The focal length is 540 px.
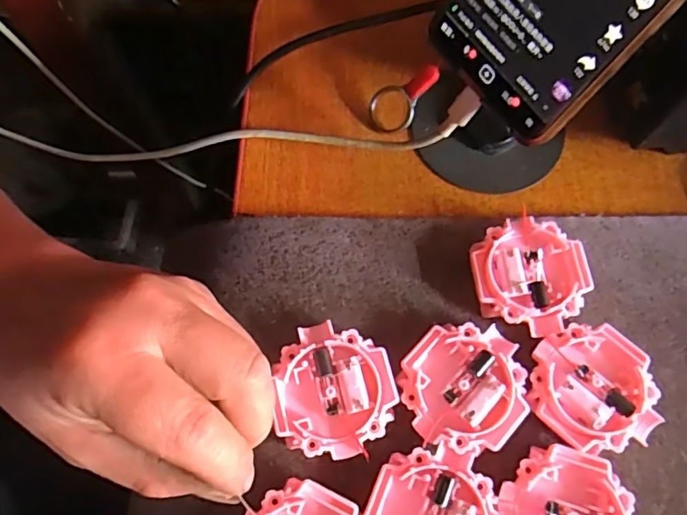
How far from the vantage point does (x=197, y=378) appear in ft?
0.594

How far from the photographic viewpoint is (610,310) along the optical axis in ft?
0.822

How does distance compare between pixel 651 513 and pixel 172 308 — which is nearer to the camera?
pixel 172 308

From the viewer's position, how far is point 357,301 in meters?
0.253

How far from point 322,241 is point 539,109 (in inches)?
4.51

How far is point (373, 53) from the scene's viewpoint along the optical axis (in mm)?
307

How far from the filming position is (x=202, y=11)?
1.363 ft

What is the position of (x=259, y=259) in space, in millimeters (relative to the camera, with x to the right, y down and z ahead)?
(-40, 1, 259)

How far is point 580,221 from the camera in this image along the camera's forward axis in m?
0.267

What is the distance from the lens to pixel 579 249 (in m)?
0.249

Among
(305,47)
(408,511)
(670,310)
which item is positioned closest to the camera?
(408,511)

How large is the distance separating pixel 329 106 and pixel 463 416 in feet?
0.587

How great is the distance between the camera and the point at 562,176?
28.3 centimetres

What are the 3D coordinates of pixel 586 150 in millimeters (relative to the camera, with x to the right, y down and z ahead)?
(132, -58, 288)

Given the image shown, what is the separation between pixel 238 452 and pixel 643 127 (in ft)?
0.780

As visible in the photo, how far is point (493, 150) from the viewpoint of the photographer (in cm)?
28.5

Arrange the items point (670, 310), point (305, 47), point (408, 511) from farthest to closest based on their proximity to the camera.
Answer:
point (305, 47)
point (670, 310)
point (408, 511)

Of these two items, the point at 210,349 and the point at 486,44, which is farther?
the point at 486,44

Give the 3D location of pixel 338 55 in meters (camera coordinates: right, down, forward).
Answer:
(-0.003, -0.115, 0.305)

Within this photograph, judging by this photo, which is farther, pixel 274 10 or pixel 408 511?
pixel 274 10

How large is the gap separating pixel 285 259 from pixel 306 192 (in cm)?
4.2

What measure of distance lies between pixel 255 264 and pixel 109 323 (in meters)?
0.093

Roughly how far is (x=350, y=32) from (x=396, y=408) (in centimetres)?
20.1
